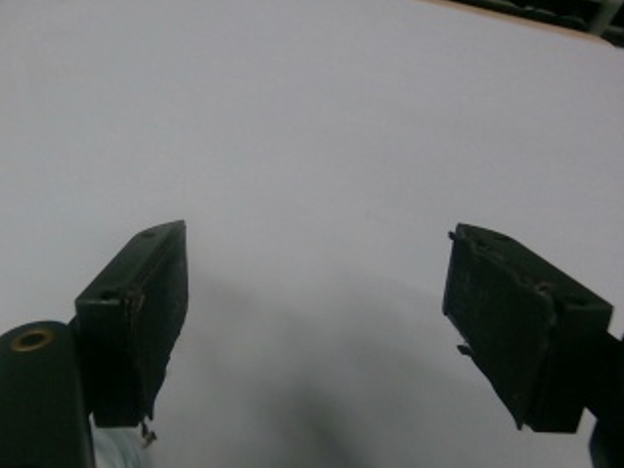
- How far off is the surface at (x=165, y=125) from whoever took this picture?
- ~20.3 cm
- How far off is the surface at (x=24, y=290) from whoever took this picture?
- ~13.9 cm
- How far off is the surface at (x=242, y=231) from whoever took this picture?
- ~16.9 cm
